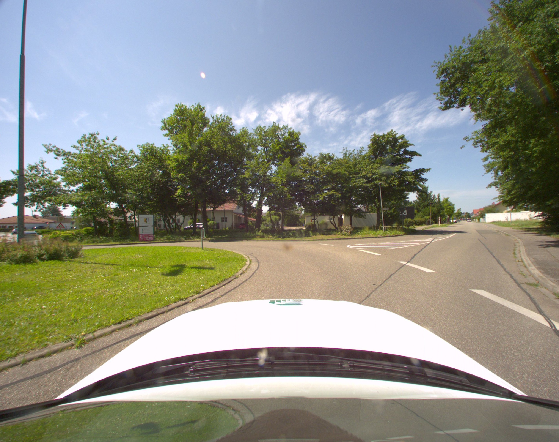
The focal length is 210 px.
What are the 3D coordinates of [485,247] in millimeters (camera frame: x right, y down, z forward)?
(10382, 1389, 10768)

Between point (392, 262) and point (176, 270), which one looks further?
point (392, 262)

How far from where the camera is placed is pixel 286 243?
47.2 ft

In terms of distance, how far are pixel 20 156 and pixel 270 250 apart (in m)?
9.52

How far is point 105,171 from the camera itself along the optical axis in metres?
21.9

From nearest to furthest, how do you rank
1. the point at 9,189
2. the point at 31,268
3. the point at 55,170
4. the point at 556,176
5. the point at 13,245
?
the point at 31,268 < the point at 13,245 < the point at 556,176 < the point at 9,189 < the point at 55,170

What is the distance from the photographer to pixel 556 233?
14.6 meters

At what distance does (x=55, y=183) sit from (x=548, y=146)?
43694mm

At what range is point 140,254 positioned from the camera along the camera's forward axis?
8.46 metres

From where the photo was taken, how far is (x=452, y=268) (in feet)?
20.9

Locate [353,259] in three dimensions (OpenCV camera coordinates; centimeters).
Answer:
(266, 149, 799)

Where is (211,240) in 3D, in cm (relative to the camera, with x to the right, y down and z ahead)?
(-681, 194, 1972)

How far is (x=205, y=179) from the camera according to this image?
20.3 m

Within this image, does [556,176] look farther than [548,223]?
No

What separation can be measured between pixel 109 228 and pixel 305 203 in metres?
27.8

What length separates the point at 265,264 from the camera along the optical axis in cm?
739

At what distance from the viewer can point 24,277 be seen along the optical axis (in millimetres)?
4983

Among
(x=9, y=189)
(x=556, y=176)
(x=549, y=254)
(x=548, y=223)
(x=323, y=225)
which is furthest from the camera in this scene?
(x=323, y=225)

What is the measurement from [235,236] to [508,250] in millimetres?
19455

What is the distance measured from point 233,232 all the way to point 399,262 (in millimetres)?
22129

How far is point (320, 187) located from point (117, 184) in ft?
74.7

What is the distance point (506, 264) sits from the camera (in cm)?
671
